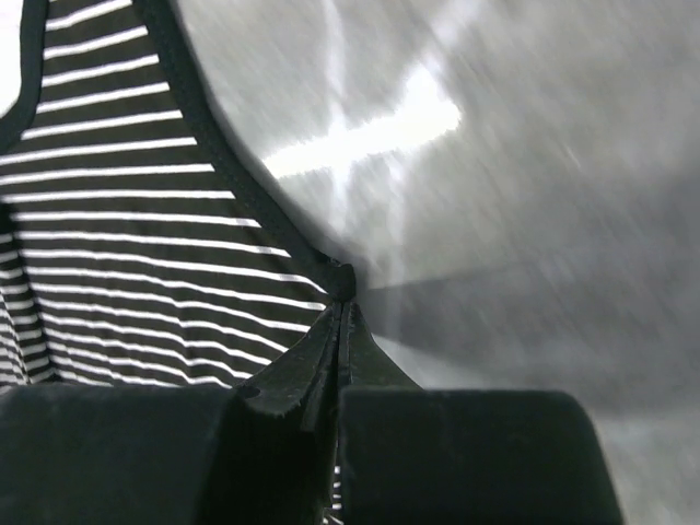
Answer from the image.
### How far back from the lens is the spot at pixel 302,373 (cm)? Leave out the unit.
8.5

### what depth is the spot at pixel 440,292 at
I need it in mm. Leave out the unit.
135

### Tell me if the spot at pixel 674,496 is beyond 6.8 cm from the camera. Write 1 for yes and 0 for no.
1

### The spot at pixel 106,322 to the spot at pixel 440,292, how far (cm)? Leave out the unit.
18.1

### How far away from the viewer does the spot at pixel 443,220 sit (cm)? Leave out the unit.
12.7

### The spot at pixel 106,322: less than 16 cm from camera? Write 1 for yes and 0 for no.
0

